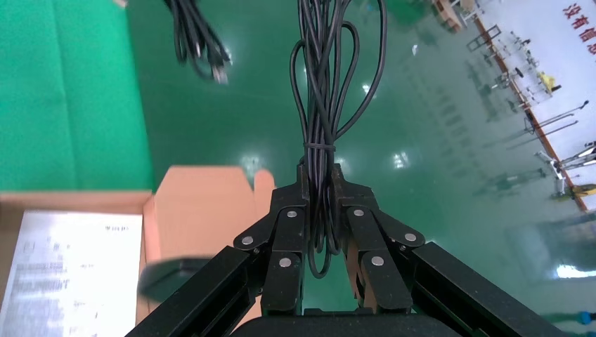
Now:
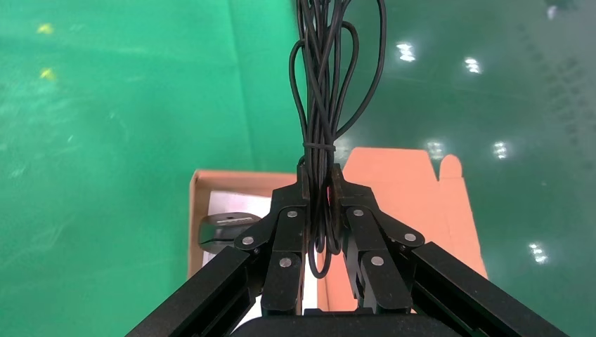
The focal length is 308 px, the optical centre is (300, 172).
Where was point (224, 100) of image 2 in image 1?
[47, 128]
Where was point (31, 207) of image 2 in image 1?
out of view
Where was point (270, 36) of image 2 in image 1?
[105, 71]
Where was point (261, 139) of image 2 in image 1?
[87, 163]
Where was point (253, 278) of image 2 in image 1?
on the gripper
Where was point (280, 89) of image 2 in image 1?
[112, 118]
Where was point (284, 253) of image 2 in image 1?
on the gripper
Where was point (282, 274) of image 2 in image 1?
on the gripper
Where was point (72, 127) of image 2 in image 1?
out of view
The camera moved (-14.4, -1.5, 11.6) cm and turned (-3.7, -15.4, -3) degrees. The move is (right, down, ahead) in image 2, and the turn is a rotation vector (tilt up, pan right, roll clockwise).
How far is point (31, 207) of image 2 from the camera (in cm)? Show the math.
Match in image 1: out of view, so can't triangulate
Depth ≈ 30.7 cm
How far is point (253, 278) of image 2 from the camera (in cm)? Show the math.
Match in image 1: it moves with the camera, so can't triangulate
Depth ≈ 9.7 cm
